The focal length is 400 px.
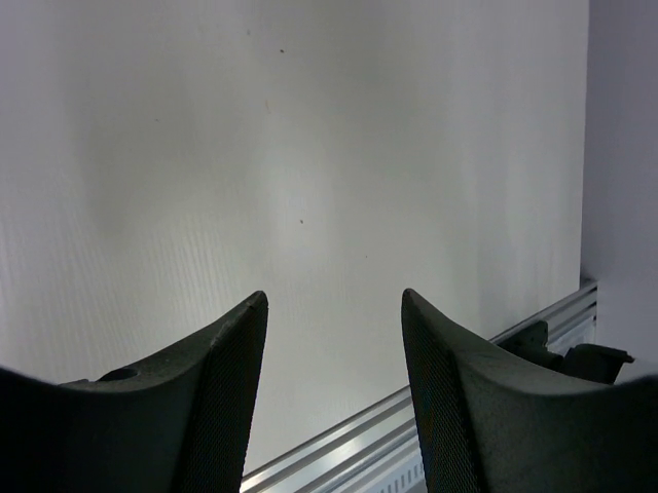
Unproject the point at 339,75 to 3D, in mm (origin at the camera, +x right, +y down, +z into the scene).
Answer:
(4, -152, 353)

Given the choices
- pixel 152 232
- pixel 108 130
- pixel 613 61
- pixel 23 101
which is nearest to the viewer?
pixel 23 101

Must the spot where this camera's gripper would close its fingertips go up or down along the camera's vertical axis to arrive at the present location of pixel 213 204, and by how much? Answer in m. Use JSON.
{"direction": "up", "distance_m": 0.051}

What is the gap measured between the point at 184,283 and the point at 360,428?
0.815ft

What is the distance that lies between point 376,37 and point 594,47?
0.499 metres

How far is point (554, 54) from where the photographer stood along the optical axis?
0.572 meters

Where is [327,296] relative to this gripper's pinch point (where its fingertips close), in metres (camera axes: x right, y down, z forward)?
(-0.005, 0.026, 0.224)

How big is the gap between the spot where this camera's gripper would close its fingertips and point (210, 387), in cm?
7.2

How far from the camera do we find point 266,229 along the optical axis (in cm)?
32.8

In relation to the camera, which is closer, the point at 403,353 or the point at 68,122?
the point at 68,122

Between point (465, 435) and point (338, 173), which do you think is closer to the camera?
point (465, 435)

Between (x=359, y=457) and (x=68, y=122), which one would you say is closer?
(x=68, y=122)

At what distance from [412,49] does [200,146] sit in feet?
0.801

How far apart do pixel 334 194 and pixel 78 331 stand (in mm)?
222

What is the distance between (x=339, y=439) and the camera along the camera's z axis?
0.403m

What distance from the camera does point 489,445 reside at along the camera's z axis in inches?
2.46

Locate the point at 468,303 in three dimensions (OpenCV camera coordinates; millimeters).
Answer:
(170, 71, 512)

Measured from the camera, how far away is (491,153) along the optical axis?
1.657 ft

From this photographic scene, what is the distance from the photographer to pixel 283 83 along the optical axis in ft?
1.055

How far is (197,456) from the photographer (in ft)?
0.248

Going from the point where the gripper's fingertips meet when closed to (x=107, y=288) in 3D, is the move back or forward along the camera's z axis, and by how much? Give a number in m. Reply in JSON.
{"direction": "forward", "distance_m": 0.113}

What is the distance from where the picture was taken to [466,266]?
1.639 ft

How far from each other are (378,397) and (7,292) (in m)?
0.340

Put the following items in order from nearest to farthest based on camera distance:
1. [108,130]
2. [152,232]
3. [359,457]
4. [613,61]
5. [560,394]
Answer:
[560,394], [108,130], [152,232], [359,457], [613,61]

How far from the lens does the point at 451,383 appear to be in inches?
3.21

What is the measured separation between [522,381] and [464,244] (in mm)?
445

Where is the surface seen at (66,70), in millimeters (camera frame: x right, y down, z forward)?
(-159, -105, 236)
